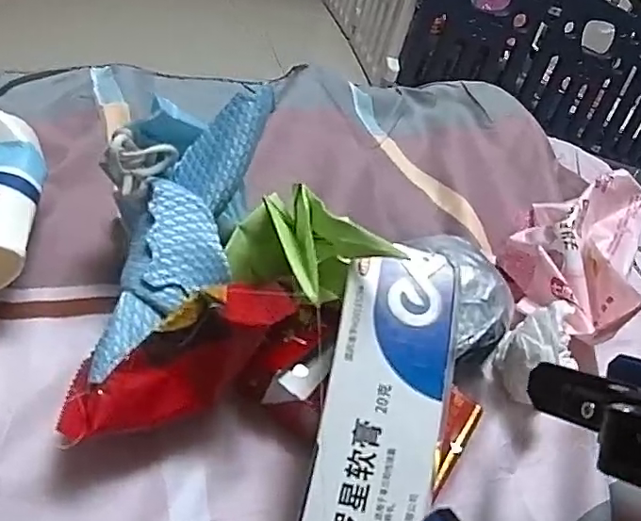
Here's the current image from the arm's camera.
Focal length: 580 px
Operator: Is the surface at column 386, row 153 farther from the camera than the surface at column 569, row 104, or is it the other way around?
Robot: surface at column 569, row 104
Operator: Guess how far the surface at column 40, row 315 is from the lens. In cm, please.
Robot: 22.5
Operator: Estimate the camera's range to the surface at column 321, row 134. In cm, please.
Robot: 36.5
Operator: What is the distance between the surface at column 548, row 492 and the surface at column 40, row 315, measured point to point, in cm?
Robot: 23.9
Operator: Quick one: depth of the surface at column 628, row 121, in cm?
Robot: 170.5
